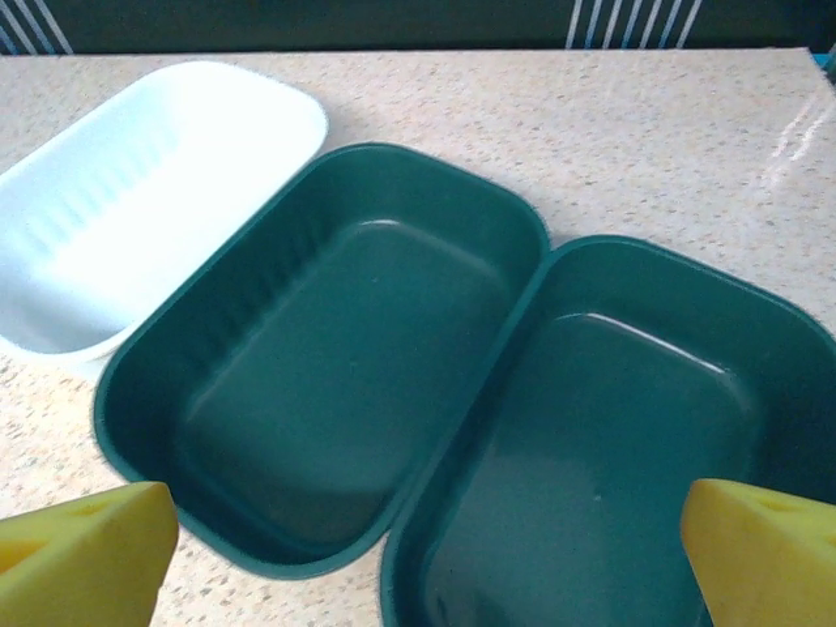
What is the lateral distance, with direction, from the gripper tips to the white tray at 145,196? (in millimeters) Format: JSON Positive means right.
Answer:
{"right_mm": -216}
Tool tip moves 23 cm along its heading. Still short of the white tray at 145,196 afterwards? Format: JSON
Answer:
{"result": true}
